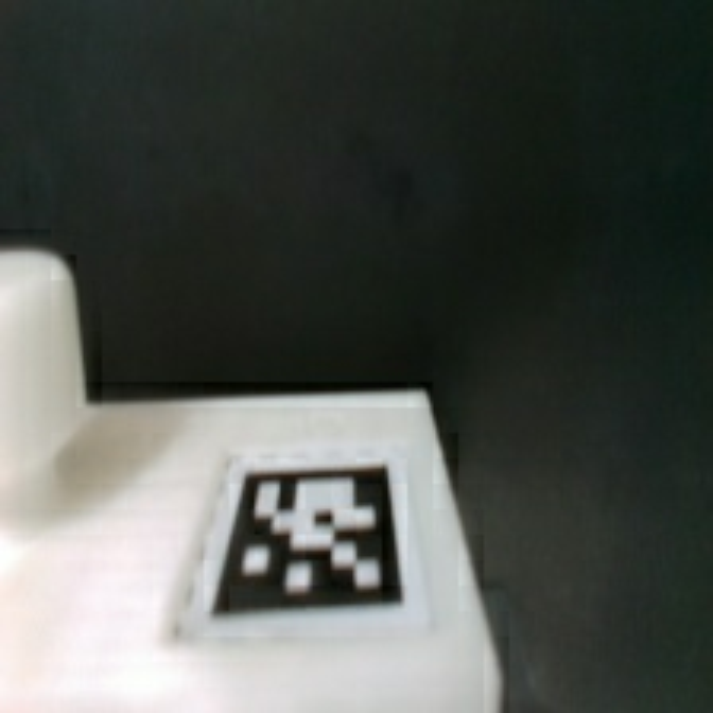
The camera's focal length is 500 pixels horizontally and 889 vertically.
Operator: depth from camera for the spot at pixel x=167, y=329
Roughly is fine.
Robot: 0.10 metres
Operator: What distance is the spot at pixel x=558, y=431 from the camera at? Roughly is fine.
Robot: 0.10 metres
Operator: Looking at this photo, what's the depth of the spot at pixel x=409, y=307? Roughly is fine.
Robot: 0.10 metres
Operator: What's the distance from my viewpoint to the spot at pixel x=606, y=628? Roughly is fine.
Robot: 0.11 metres
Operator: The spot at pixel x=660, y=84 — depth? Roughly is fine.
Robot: 0.09 metres
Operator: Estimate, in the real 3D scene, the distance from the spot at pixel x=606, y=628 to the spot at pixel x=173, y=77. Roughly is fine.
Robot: 0.11 metres
